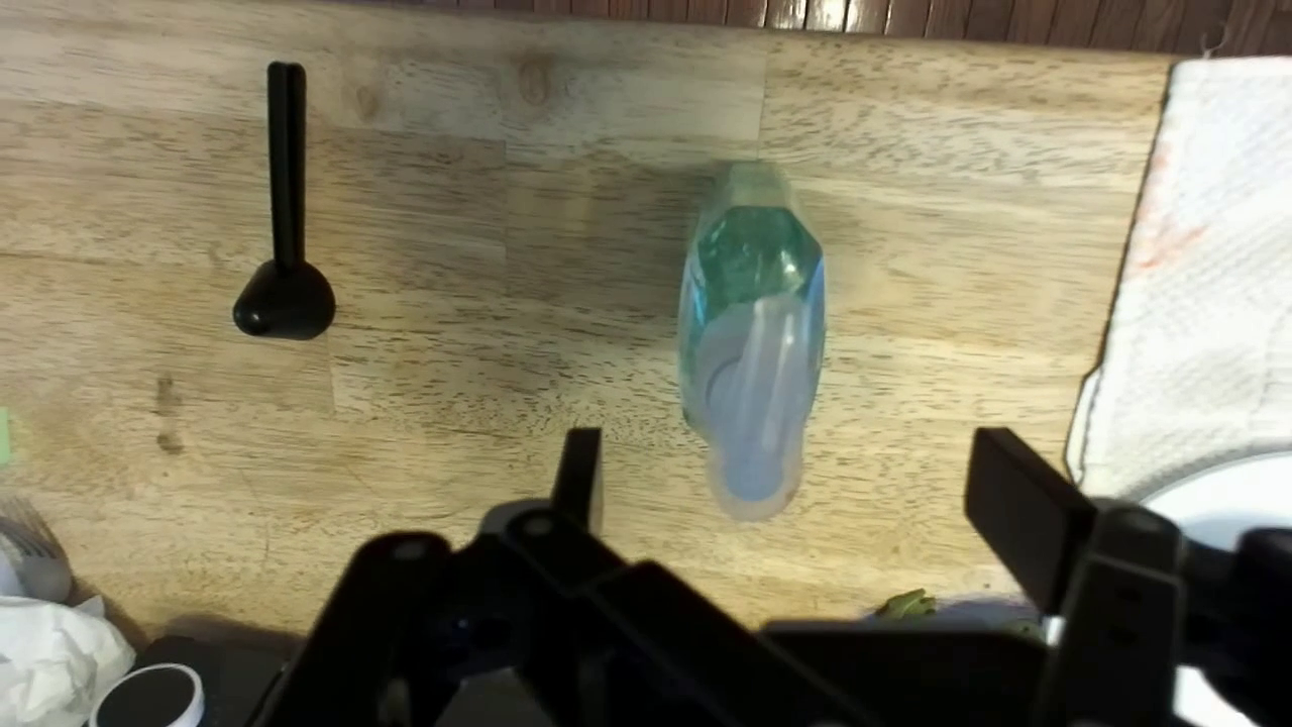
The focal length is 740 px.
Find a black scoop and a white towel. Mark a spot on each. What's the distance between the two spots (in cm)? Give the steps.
Black scoop: pixel (289, 202), depth ≈ 30.3 cm
White towel: pixel (1211, 253), depth ≈ 27.6 cm
Offset across the image ≈ 35.7 cm
Depth offset = 30.3 - 27.6 = 2.7 cm
Distance = sqrt(offset across the image^2 + depth offset^2) = sqrt(35.7^2 + 2.7^2) = 35.8 cm
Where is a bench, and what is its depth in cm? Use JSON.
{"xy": [455, 302], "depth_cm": 31.8}
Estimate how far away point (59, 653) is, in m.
0.372
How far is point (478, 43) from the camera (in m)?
0.279
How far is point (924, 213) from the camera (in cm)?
28.3
